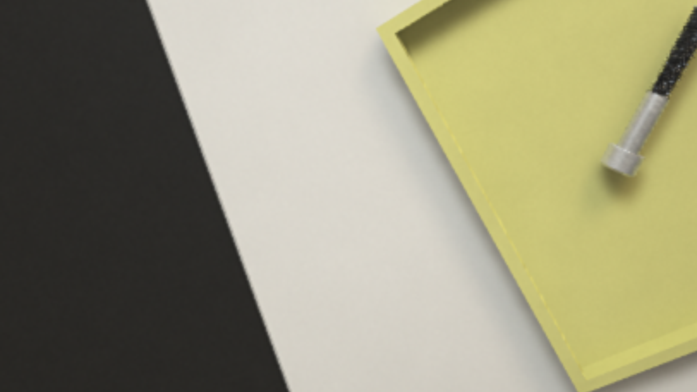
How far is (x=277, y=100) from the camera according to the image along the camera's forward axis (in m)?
0.244

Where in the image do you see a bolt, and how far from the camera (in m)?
[658,95], 0.210 m

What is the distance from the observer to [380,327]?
0.262 metres

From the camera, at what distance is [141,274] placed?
52.04 inches

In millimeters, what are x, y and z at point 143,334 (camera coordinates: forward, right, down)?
(1360, -443, 298)

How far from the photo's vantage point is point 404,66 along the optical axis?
22.1 centimetres

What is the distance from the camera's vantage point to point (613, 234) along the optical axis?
234 mm

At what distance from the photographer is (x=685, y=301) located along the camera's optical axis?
9.28 inches

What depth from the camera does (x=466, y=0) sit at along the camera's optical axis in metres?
0.222

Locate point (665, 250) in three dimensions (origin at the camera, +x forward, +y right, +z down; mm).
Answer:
(232, 114, 20)

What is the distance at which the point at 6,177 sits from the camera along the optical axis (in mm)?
1315
